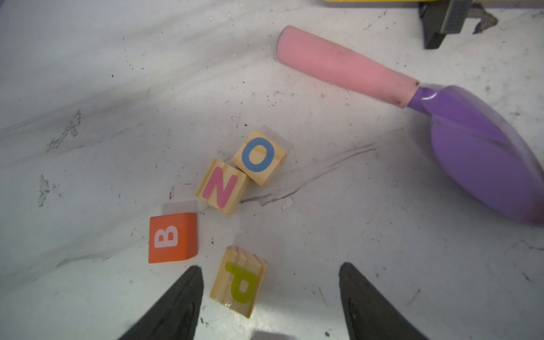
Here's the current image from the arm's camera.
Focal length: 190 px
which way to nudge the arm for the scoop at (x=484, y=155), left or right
The scoop at (x=484, y=155)? right.
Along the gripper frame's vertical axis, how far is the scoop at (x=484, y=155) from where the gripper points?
It's 4.6 cm up in the gripper's frame.
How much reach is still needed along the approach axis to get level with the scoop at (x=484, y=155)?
3.7 cm.
